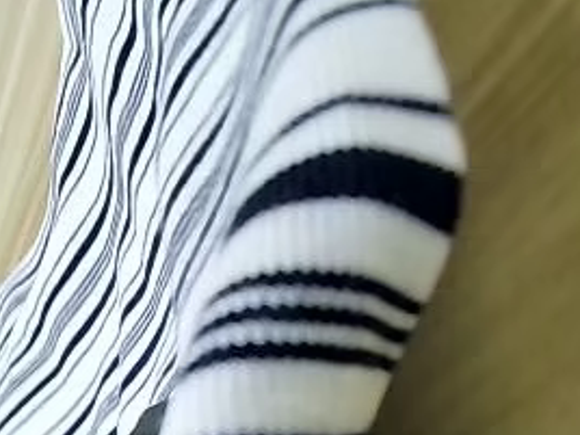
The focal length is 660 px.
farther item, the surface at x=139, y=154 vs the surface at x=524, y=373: surface at x=139, y=154
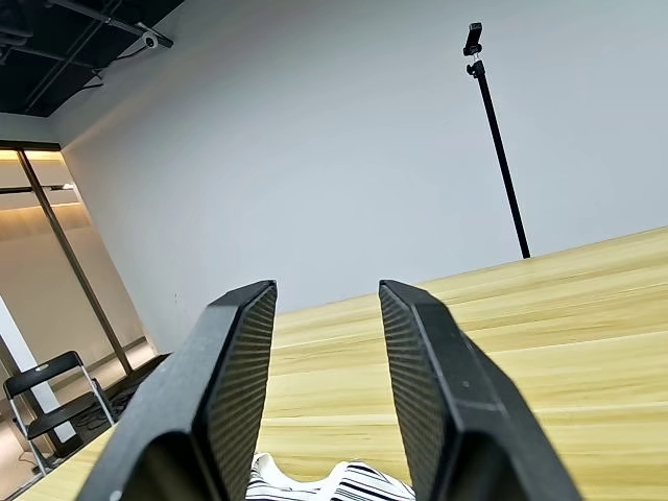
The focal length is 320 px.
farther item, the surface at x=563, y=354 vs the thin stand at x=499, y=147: thin stand at x=499, y=147
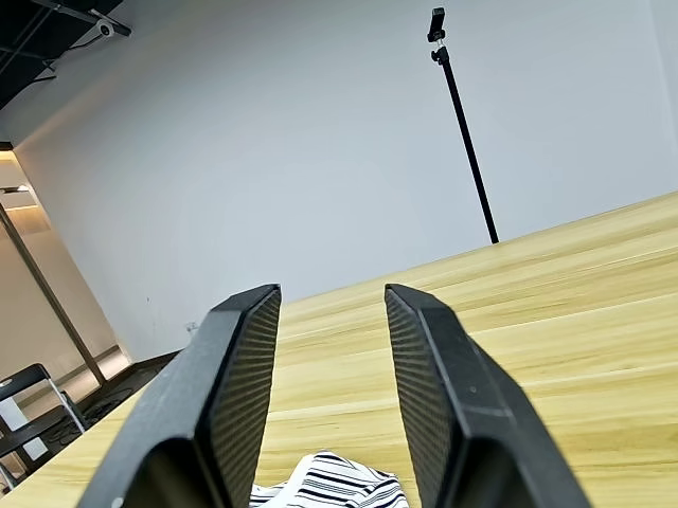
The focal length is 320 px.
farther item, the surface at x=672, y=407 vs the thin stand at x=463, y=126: thin stand at x=463, y=126
